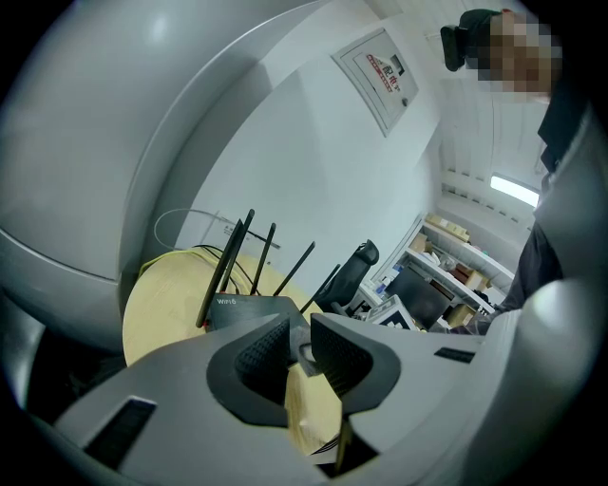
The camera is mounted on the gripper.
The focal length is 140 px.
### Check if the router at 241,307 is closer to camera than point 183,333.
nope

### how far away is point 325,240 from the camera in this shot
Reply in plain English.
About 81.1 centimetres.

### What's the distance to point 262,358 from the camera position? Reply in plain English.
6.8 centimetres from the camera.

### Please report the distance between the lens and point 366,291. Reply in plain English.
About 161.9 centimetres.

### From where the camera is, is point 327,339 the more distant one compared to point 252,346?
yep

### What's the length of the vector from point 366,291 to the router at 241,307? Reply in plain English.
Roughly 168.2 centimetres in a straight line.

